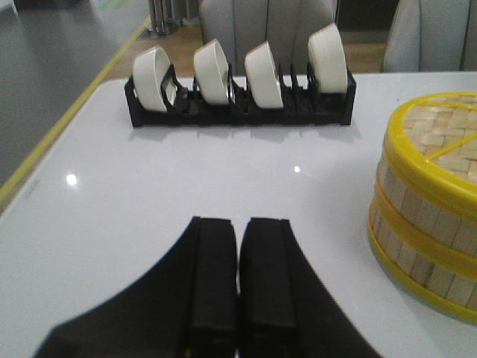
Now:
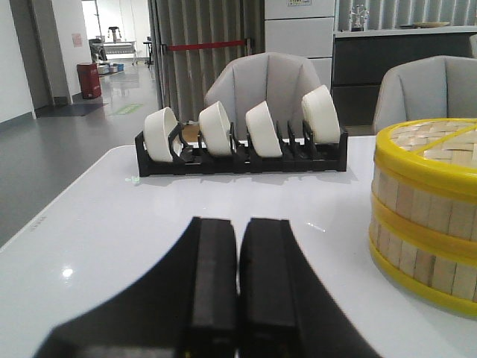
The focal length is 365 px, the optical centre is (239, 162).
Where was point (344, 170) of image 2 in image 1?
[348, 124]
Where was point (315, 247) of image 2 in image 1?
[313, 226]
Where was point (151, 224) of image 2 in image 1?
[147, 192]
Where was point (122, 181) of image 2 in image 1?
[114, 133]
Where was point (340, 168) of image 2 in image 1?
[344, 123]
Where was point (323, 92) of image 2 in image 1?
[331, 35]
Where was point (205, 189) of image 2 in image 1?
[201, 145]
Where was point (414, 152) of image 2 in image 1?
[428, 157]
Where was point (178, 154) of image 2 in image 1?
[172, 102]
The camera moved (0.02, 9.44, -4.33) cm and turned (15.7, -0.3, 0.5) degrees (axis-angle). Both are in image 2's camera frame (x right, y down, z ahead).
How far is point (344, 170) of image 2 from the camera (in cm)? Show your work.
Match in image 1: (348, 124)
Lens distortion: small
With the camera's turn undone = (348, 124) rotated by (-15.7, 0.3, -0.5) degrees = (351, 224)
Parallax in y = 224 - 170 = 54 px
Pixels from centre = 224 - 162 = 62 px
Depth = (focal length * move down - pixels from centre * move ahead) / parallax = (365 * 9.44 - 62 * (-4.33)) / 54 = (3445.6 - (-268.46)) / 54 = 3714.06 / 54 = 68.8 cm
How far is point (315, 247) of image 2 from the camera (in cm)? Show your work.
Match in image 1: (313, 226)
Lens distortion: small
With the camera's turn undone = (313, 226) rotated by (-15.7, 0.3, -0.5) degrees = (323, 337)
Parallax in y = 337 - 247 = 90 px
Pixels from centre = 337 - 162 = 175 px
Depth = (focal length * move down - pixels from centre * move ahead) / parallax = (365 * 9.44 - 175 * (-4.33)) / 90 = (3445.6 - (-757.75)) / 90 = 4203.35 / 90 = 46.7 cm
